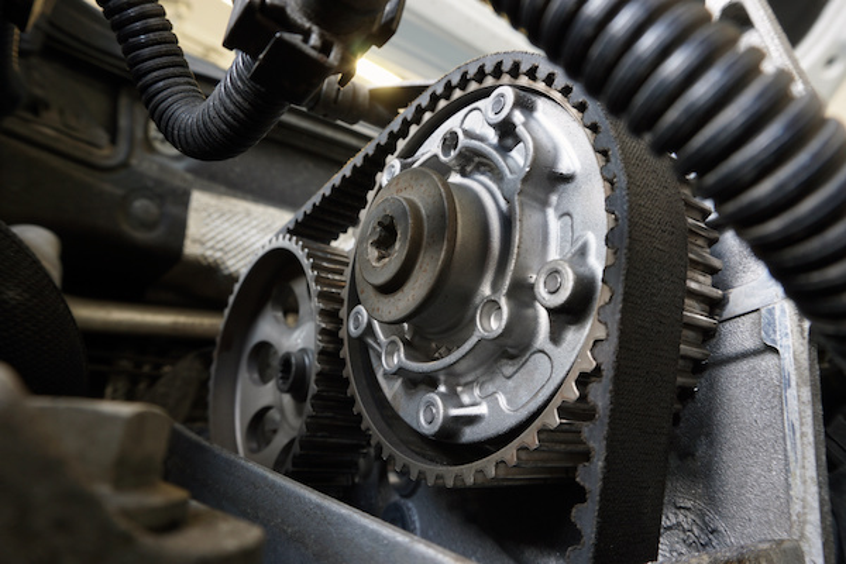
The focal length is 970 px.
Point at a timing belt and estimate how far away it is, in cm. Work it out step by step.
Location: (626, 325)
Opposite edges: (449, 75), (656, 553)
Size in pixels = sqrt((656 - 449)^2 + (553 - 75)^2) = 521 px
Actual size ≈ 15.5 cm
Distance = focal length * actual size / size in pixels = 970 * 15.5 / 521 = 28.9 cm
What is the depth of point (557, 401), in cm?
29.3
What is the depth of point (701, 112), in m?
0.231
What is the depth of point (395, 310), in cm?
33.3
